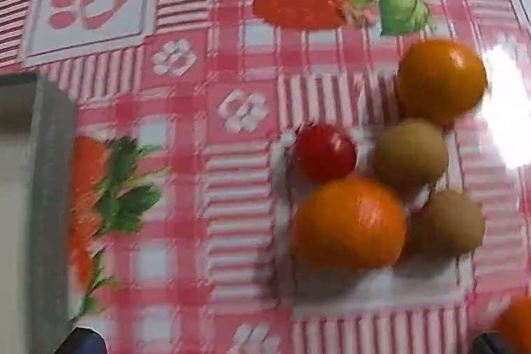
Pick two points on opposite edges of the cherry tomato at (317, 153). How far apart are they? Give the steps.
Physical size ~ 2.3 cm
Endpoints: (294, 158), (356, 147)
Size in pixels = sqrt((356 - 294)**2 + (158 - 147)**2) = 63 px
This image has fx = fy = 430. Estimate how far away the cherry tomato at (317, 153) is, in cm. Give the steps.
Distance = focal length * physical size / size in pixels = 430 * 2.3 / 63 = 15.7 cm
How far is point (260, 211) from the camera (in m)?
0.167
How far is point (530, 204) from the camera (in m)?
0.165
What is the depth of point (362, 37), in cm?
18.0
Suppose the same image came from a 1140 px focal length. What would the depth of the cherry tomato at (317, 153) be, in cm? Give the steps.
Distance = focal length * physical size / size in pixels = 1140 * 2.3 / 63 = 41.6 cm
